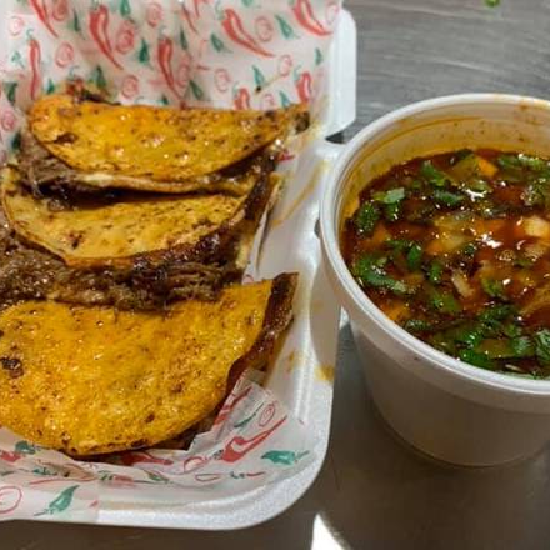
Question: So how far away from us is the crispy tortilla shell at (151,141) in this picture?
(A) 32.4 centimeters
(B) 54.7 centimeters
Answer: B

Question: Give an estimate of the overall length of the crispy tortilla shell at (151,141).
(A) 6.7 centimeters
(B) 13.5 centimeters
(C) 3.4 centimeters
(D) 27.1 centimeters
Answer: B

